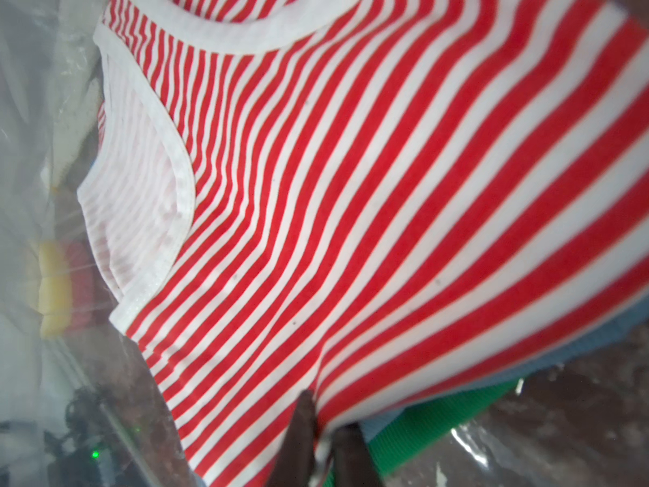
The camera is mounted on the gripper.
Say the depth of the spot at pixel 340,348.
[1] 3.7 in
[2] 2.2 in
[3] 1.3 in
1

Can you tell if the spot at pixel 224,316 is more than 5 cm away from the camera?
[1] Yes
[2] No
1

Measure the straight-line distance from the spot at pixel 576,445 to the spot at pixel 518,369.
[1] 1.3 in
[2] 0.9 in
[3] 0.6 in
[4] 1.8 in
4

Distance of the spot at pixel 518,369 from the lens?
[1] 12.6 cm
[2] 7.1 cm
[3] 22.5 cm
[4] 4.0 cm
2

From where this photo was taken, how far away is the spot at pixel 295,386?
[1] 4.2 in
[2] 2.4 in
1

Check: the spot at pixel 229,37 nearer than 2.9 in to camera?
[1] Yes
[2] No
2

